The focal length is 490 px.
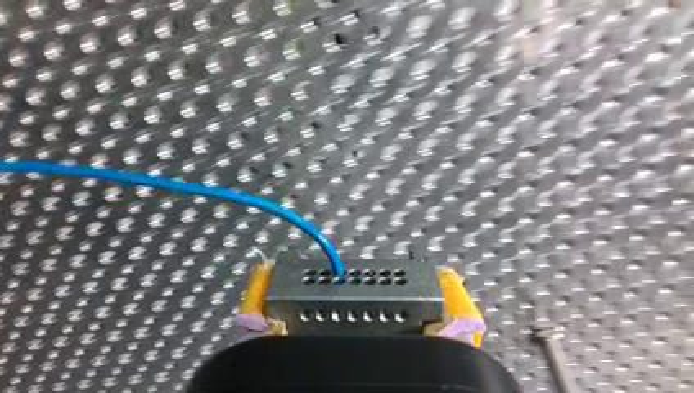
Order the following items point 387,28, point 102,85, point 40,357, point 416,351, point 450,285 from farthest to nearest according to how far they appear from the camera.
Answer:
point 40,357 > point 102,85 > point 387,28 > point 450,285 > point 416,351

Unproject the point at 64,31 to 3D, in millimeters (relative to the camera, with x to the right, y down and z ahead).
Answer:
(-141, -88, 244)

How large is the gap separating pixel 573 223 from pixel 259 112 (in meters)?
0.182

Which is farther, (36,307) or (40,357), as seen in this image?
(40,357)

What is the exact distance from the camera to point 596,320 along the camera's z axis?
305mm

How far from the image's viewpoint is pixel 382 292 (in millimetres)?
116

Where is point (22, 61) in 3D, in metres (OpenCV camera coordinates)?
(-0.167, -0.076, 0.253)

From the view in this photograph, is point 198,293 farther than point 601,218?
Yes

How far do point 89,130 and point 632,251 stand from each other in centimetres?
30.8

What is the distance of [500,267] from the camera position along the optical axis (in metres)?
0.291

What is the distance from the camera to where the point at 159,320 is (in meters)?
0.325

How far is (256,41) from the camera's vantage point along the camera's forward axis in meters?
0.241

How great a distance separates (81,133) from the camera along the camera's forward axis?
26.9 cm

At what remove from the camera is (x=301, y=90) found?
0.816ft

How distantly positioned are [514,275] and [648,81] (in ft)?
0.406

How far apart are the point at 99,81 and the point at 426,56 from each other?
0.548 feet

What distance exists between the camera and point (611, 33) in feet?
0.750

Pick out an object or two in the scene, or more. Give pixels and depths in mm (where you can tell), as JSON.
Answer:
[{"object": "blue cable", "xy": [164, 187]}, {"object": "connector", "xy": [352, 302], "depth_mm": 114}]
